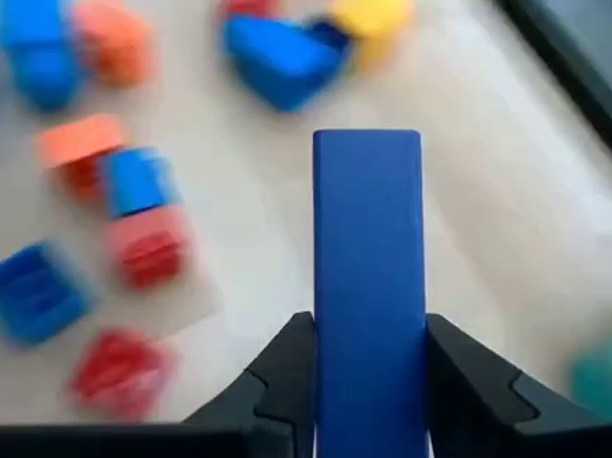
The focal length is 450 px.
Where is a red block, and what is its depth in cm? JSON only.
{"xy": [123, 372], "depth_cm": 18.4}
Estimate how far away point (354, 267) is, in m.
0.094
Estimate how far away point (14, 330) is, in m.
0.179
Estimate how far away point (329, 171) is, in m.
0.098
